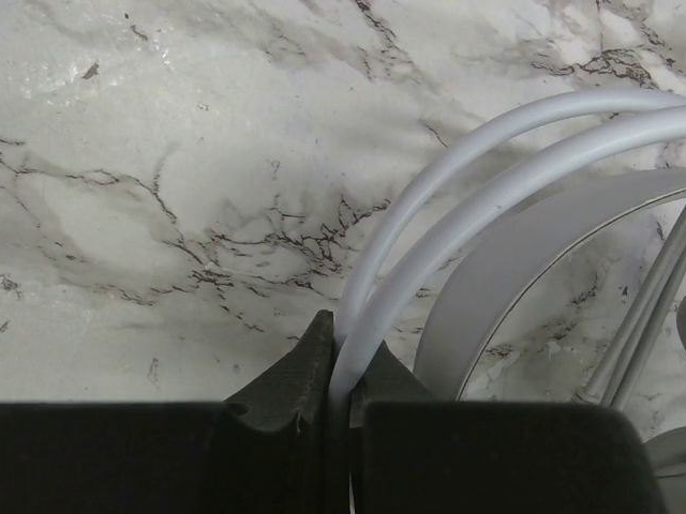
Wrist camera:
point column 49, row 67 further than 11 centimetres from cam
yes
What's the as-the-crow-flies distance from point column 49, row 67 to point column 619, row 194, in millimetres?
It comes to 168 millimetres.
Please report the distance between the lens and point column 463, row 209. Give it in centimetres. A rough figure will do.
Roughly 9 centimetres.
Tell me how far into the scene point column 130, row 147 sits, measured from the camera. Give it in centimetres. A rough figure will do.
The camera is 16 centimetres from point column 130, row 147.
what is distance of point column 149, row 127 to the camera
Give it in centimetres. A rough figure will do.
I'd say 16 centimetres.
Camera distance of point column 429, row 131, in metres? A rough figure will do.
Somewhere near 0.18 metres.
